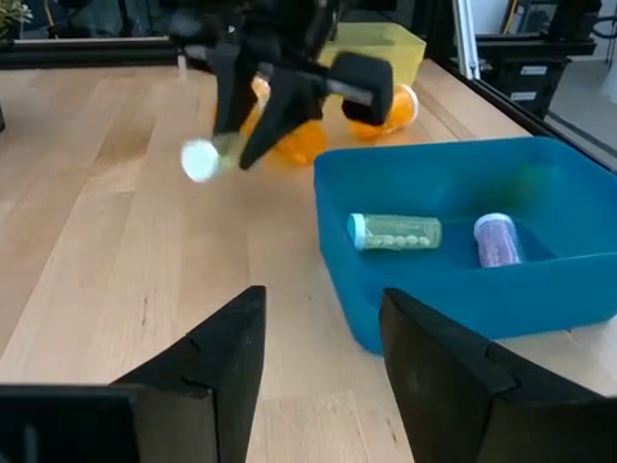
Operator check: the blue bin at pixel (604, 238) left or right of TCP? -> Right
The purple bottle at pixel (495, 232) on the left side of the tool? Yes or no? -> No
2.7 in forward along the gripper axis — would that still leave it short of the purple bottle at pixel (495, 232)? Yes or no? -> Yes
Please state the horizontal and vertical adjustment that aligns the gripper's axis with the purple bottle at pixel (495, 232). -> 13 cm right / 4 cm down
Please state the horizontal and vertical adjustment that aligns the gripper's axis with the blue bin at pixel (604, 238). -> 19 cm right / 4 cm down
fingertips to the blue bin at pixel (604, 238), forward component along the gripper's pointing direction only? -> 15 cm
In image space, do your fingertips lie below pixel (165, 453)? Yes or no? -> No
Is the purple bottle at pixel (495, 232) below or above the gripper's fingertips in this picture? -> Above
